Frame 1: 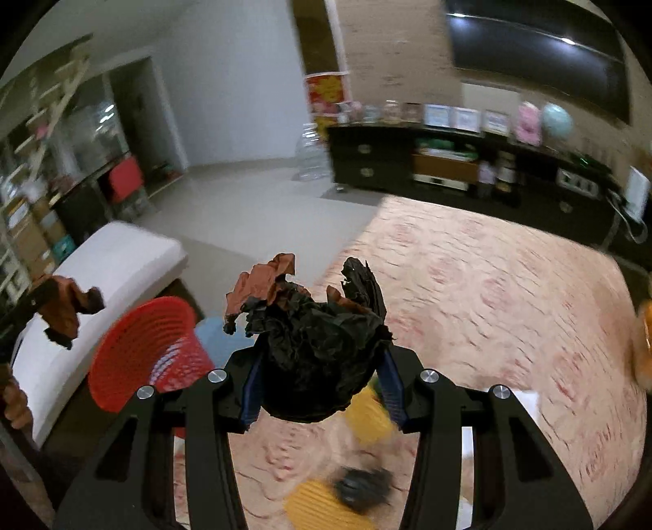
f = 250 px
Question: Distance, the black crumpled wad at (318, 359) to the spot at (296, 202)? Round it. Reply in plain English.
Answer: Just about 157 cm.

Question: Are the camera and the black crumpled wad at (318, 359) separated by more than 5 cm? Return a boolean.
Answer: True

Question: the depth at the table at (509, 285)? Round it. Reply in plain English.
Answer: 32 cm.

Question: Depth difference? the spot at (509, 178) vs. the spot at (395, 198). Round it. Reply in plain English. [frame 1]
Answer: The spot at (509, 178) is 46 cm farther back.

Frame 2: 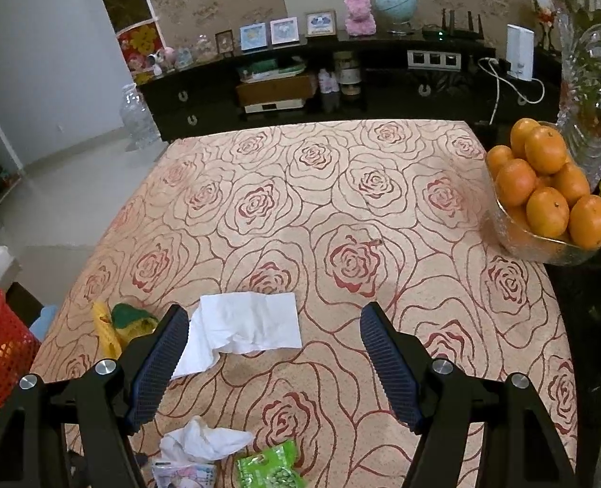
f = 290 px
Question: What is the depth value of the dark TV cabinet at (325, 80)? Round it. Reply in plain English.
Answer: Around 132 cm.

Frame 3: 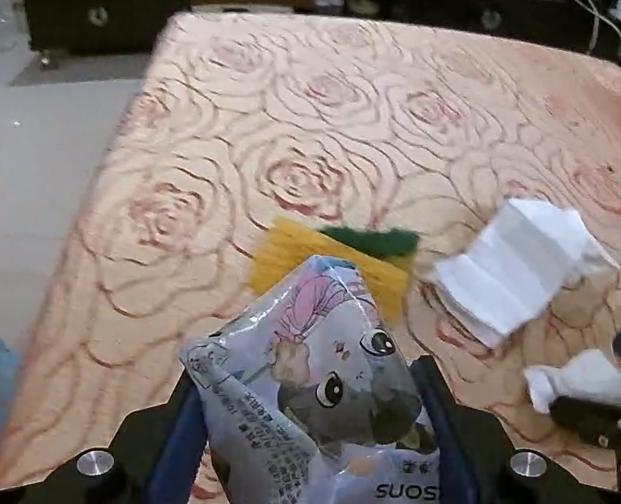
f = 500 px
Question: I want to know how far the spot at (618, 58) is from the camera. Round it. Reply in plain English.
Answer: 127 cm, roughly.

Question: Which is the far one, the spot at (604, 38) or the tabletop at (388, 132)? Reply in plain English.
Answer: It's the spot at (604, 38).

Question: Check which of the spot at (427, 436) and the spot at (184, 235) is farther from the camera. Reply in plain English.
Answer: My answer is the spot at (184, 235).

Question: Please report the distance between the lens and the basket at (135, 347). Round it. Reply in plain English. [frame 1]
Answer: It's about 33 cm away.

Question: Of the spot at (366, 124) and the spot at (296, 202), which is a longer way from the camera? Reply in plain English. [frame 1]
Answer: The spot at (296, 202) is the more distant one.

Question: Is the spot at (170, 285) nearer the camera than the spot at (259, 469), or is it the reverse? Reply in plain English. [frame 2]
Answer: It looks like the spot at (259, 469) is nearer.

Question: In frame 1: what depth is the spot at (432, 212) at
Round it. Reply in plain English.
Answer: It's roughly 51 cm from the lens.

